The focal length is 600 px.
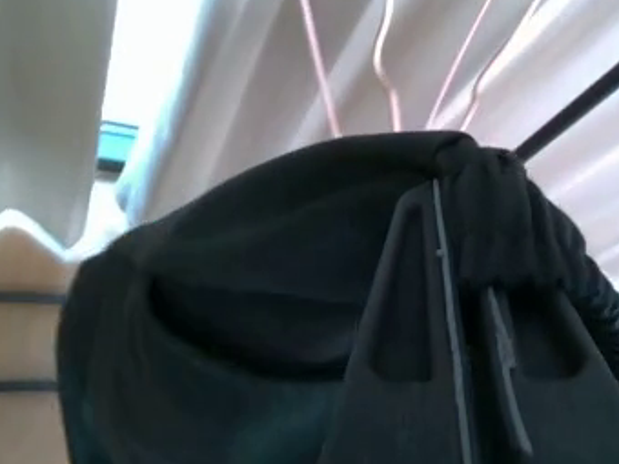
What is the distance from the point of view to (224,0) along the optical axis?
2.351ft

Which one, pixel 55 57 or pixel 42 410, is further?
pixel 42 410

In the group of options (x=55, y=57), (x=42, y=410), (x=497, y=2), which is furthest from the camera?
(x=42, y=410)

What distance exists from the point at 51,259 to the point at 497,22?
1.015 m

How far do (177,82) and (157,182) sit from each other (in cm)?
25.7

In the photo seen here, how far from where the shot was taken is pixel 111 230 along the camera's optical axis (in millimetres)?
1361

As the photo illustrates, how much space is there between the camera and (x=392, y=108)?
3.083 feet

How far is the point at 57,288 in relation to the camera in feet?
4.279

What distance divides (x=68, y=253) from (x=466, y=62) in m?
0.930

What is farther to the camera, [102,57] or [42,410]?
[42,410]

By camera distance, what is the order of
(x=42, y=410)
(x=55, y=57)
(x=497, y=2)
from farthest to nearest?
(x=42, y=410), (x=55, y=57), (x=497, y=2)

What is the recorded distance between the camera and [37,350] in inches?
49.04

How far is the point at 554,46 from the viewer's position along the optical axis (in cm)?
84.5

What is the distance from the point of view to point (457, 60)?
825 mm

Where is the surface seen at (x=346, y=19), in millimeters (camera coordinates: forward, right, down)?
(746, 47, -265)

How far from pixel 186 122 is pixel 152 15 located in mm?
159

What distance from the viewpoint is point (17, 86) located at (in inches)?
36.53

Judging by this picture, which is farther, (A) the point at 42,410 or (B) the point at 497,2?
(A) the point at 42,410

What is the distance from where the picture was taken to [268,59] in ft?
2.841

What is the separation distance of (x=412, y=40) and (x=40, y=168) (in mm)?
665

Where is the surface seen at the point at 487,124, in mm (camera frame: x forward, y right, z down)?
(1016, 309, -189)

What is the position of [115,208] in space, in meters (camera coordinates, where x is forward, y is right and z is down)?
(1.370, -0.407, -0.051)

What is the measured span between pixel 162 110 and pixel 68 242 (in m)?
0.515
